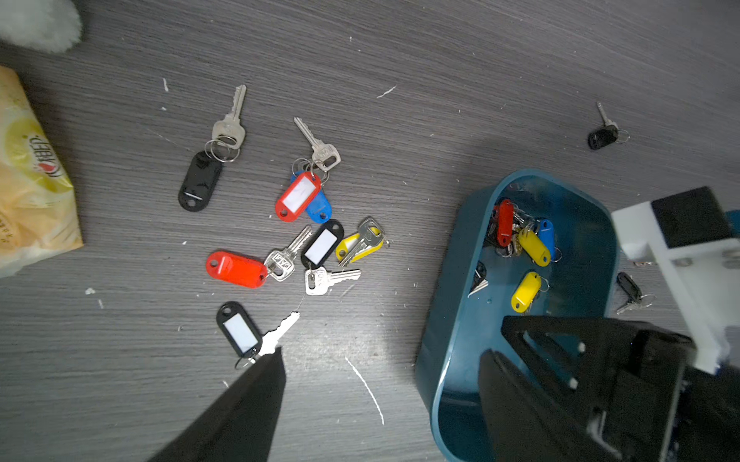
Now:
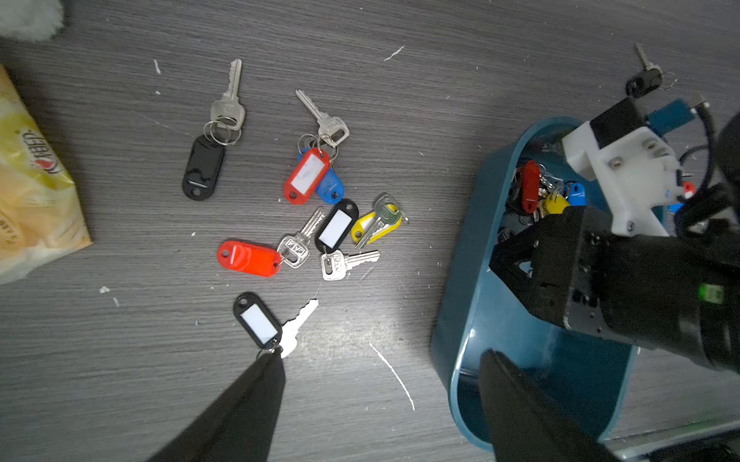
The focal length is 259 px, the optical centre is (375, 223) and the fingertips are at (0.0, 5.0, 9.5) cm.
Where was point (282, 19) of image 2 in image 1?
[287, 53]
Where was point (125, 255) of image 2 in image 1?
[114, 258]
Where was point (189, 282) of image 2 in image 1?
[176, 288]
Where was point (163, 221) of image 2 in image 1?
[156, 228]
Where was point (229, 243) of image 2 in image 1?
[218, 254]
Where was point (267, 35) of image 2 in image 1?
[272, 66]
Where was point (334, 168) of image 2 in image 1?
[324, 190]
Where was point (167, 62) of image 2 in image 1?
[176, 81]
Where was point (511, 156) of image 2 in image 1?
[490, 196]
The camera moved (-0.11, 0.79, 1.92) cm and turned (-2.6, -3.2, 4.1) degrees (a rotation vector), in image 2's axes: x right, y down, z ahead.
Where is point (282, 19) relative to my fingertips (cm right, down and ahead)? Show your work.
In image 1: (287, 53)
Lens distortion: small
Corrected for the turn = (287, 53) rotated by (2.6, 3.2, -4.1) degrees = (288, 45)
Shift in y = 45 - 19 = 26 px
Pixels from centre = 45 - 223 = -178 px
Depth = (focal length * move down - pixels from centre * move ahead) / shift = (259 * 0.79 - (-178) * 1.92) / 26 = (204.61 - (-341.76)) / 26 = 546.37 / 26 = 21.0 cm
Right of the camera: about -7.6 cm
Down from the camera: about -15.6 cm
From the fingertips = (right, down, depth) - fingertips = (-7.6, -15.6, 21.0) - (0.0, 5.0, 9.5) = (-7.6, -20.6, 11.5) cm
Is that point where the fingertips would close? no
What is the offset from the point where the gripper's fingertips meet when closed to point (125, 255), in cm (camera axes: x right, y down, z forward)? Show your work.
In image 1: (114, 258)
Lens distortion: small
Corrected for the turn = (114, 258) rotated by (2.6, 3.2, -4.1) degrees = (146, 262)
Shift in x = 146 - 125 = 21 px
Pixels from centre = 146 - 375 = -229 px
Depth = (focal length * move right - pixels from centre * move ahead) / shift = (259 * (-0.11) - (-229) * 1.92) / 21 = (-28.49 - (-439.68)) / 21 = 411.19 / 21 = 19.6 cm
Right of the camera = (x - centre x) * depth / focal length = (125 - 375) * 19.6 / 259 = -18.9 cm
Down from the camera = (y - centre y) * depth / focal length = (255 - 223) * 19.6 / 259 = 2.4 cm
From the fingertips = (right, down, depth) - fingertips = (-18.9, 2.4, 19.6) - (0.0, 5.0, 9.5) = (-18.9, -2.6, 10.1) cm
Is that point where the fingertips would close? no
